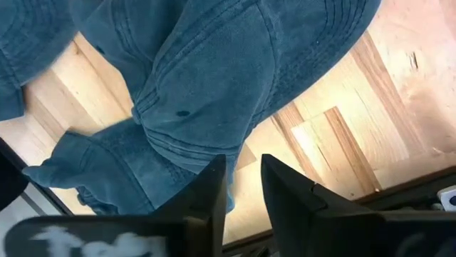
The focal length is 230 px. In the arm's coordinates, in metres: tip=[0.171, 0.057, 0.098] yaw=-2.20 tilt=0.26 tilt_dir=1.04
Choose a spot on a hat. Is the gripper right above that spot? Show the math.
Hat: pixel (37, 27)
Going straight down, the gripper lands at: (267, 109)
Gap right in the picture ≈ -0.213 m
Gap up in the picture ≈ 0.064 m
Picture right, in the arm's axes = (cos(yaw), sin(yaw)) = (cos(-2.20), sin(-2.20)) = (-0.589, -0.808)
Picture up, in the arm's axes = (-sin(yaw), cos(yaw)) = (0.808, -0.589)
Move = gap right * picture right + gap up * picture up = -0.213 * (-0.589, -0.808) + 0.064 * (0.808, -0.589) = (0.177, 0.134) m
Target = tip + move = (0.171, 0.057) + (0.177, 0.134) = (0.348, 0.191) m
Length of the move = sqrt(0.177^2 + 0.134^2) = 0.222 m
Lined up (within 0.02 m)? 0.222 >= 0.02, so no
